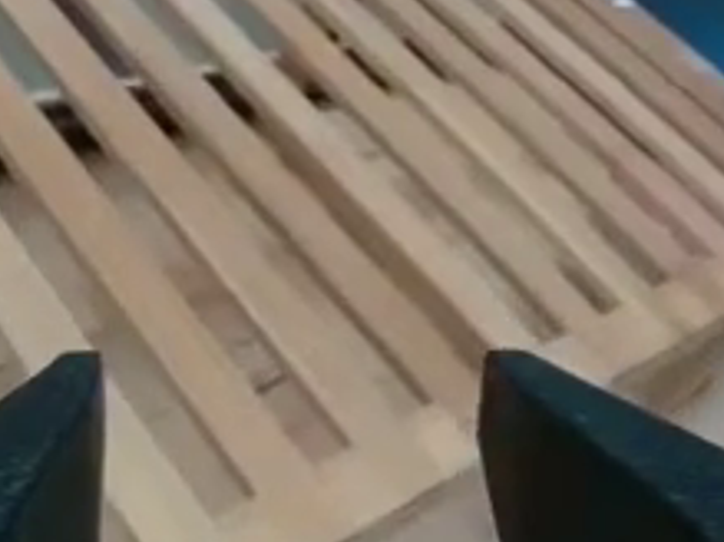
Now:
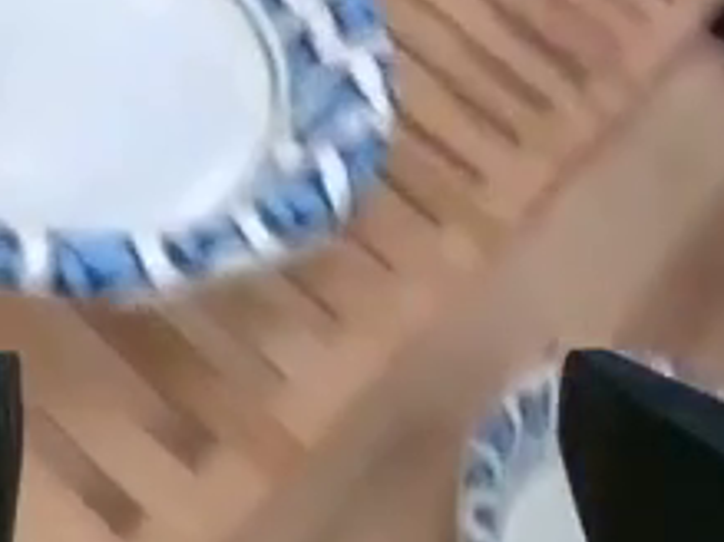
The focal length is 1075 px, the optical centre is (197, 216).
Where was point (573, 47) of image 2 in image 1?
[651, 246]
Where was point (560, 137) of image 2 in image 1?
[620, 340]
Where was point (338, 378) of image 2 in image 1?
out of view
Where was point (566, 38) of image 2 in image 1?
[644, 233]
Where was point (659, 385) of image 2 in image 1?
on the gripper
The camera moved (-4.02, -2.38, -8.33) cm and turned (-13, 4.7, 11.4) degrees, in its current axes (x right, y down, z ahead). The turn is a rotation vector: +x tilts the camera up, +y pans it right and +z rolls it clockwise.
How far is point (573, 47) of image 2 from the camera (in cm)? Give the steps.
Same point in image 1: (651, 246)
Lens distortion: small
With the camera's turn undone = (651, 246) rotated by (13, -4.7, -11.4) degrees = (535, -79)
Disparity in y = -79 - 47 = -126 px
Pixels from centre = -79 - 216 = -295 px
Depth = (focal length * move down - pixels from centre * move ahead) / disparity = (1075 * (-2.38) - (-295) * (-8.33)) / (-126) = (-2558.5 - 2457.35) / (-126) = -5015.85 / (-126) = 39.8 cm
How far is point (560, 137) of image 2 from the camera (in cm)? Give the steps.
Same point in image 1: (620, 340)
Lens distortion: small
With the camera's turn undone = (620, 340) rotated by (13, -4.7, -11.4) degrees = (516, 21)
Disparity in y = 21 - 137 = -116 px
Pixels from centre = 21 - 216 = -195 px
Depth = (focal length * move down - pixels from centre * move ahead) / disparity = (1075 * (-2.38) - (-195) * (-8.33)) / (-116) = (-2558.5 - 1624.35) / (-116) = -4182.85 / (-116) = 36.1 cm
